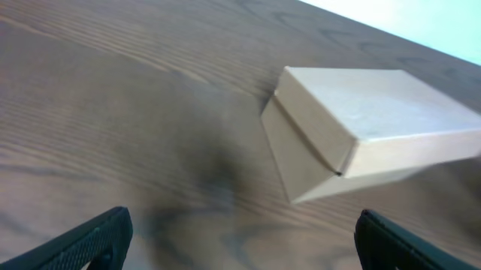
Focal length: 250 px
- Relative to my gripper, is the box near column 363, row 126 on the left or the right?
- Right.
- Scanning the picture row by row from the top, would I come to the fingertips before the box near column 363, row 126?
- No.
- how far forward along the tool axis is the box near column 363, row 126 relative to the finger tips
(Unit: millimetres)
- Around 118 millimetres.
